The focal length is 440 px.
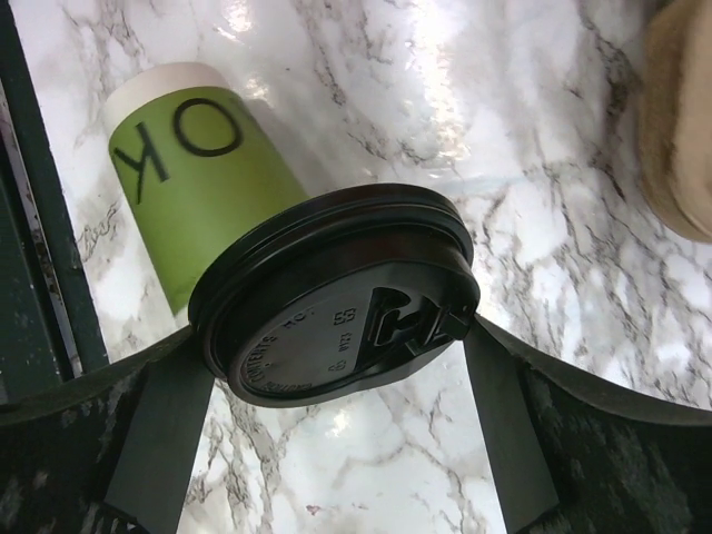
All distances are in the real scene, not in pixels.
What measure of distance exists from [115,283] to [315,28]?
0.607 feet

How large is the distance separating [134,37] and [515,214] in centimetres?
22.6

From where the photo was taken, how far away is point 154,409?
0.10 meters

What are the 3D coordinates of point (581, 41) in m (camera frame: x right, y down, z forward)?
(0.108, -0.110, 0.209)

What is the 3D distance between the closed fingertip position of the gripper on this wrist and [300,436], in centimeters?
14.1

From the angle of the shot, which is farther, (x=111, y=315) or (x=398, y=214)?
(x=111, y=315)

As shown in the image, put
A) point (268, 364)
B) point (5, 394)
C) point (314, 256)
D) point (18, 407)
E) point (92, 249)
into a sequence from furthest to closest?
point (5, 394), point (92, 249), point (268, 364), point (314, 256), point (18, 407)

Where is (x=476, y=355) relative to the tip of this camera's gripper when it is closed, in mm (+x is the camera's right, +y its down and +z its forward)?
(42, 7, -16)

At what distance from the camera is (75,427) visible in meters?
0.07

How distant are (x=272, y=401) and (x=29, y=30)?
257mm

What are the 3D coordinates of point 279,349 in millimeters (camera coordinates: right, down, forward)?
(-21, 22, 117)

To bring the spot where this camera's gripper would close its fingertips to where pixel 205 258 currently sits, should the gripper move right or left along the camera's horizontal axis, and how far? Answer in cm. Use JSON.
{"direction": "left", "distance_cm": 4.9}

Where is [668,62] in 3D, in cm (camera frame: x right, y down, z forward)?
(11.1, -7.4, 15.5)

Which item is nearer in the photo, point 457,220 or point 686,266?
point 457,220

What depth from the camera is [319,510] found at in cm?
26.8

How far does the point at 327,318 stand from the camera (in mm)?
114

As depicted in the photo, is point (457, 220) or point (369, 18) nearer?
point (457, 220)

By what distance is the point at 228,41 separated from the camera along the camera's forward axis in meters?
0.23

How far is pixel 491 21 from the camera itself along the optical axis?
0.21 meters

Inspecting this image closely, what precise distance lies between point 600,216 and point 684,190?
0.230 ft

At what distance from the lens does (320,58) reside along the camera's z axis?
0.740ft

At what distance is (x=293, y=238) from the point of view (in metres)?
0.10

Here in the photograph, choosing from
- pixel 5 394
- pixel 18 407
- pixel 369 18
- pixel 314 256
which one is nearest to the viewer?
pixel 18 407

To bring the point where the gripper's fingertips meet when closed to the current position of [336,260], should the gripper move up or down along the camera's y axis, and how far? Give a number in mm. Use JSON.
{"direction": "up", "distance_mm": 22}

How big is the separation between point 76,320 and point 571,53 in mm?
323

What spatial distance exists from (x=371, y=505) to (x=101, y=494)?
0.708 ft

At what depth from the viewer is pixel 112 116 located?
7.04 inches
